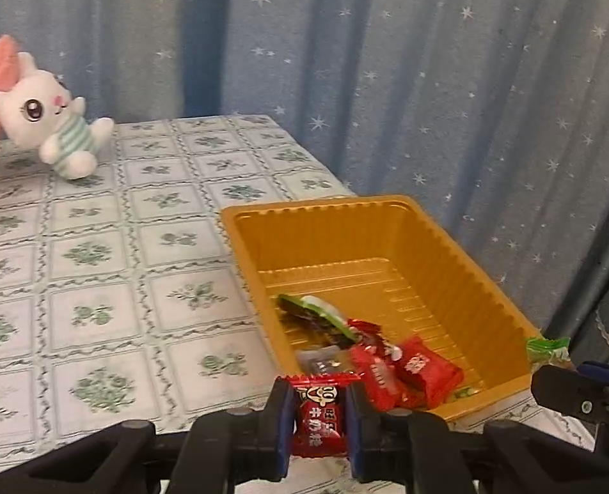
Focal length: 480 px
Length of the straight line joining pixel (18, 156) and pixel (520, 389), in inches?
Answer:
roughly 27.5 inches
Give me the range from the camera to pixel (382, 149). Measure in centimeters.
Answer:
It's roughly 97.2 centimeters from the lens.
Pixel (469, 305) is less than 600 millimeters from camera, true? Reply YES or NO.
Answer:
YES.
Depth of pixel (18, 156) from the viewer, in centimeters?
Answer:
Roughly 61.3 centimeters.
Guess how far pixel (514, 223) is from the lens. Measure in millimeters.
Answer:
1185 millimeters, roughly.
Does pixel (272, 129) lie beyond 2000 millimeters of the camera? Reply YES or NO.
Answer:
NO.
